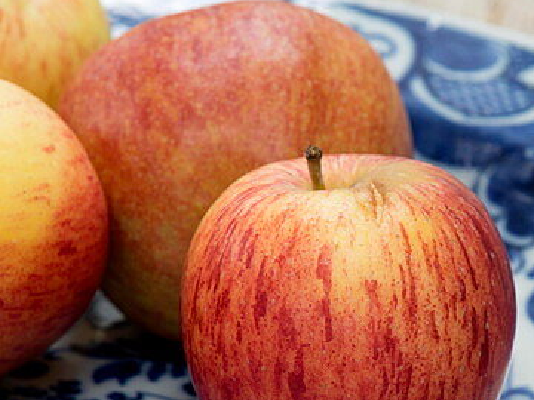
<question>Estimate the camera's range to the apple at [214, 126]. Use cm. Roughly is fine.</question>
<answer>roughly 73 centimetres</answer>
